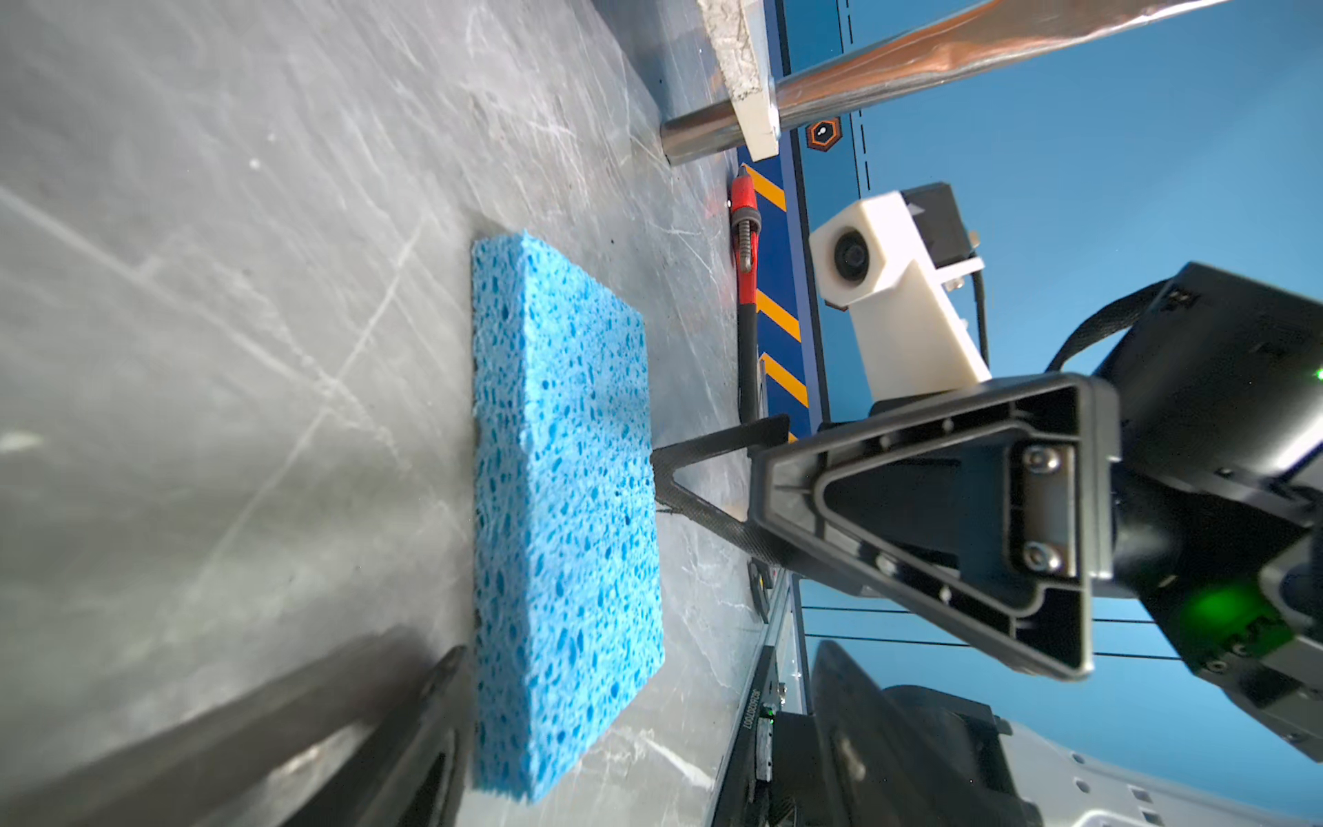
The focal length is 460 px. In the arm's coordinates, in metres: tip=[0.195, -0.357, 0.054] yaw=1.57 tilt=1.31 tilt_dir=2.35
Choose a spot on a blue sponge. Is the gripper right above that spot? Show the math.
Blue sponge: at (567, 575)
Where the gripper would land: (545, 659)
Error right in the image ~ 0.007 m
Error up in the image ~ 0.016 m
Image right, in the arm's axes = (cos(yaw), sin(yaw)) = (cos(1.57), sin(1.57)) = (0.001, 1.000)
Image up, in the arm's axes = (-sin(yaw), cos(yaw)) = (-1.000, 0.001)
Move = error right * image right + error up * image up = 0.007 * (0.001, 1.000) + 0.016 * (-1.000, 0.001) = (-0.016, 0.007) m
Target = tip + move = (0.195, -0.357) + (-0.016, 0.007) = (0.179, -0.350) m
Length of the move = sqrt((-0.016)**2 + 0.007**2) = 0.017 m
Lined up (within 0.02 m)? 0.017 < 0.02, so yes
